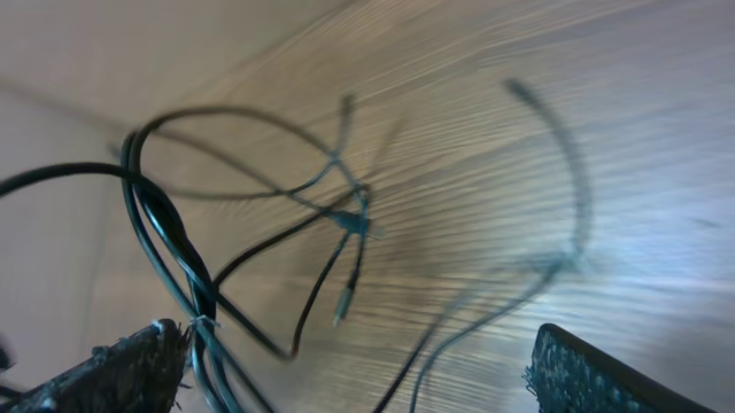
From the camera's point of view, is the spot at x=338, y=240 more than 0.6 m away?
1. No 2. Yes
1
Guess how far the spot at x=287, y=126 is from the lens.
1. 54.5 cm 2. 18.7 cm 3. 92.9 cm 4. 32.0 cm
1
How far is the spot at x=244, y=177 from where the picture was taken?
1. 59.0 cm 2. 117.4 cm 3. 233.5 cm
1
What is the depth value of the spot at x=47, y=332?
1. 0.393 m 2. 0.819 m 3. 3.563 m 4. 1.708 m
2
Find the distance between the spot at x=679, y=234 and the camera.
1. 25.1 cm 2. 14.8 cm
1
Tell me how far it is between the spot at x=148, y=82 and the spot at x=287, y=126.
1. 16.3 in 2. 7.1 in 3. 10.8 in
1
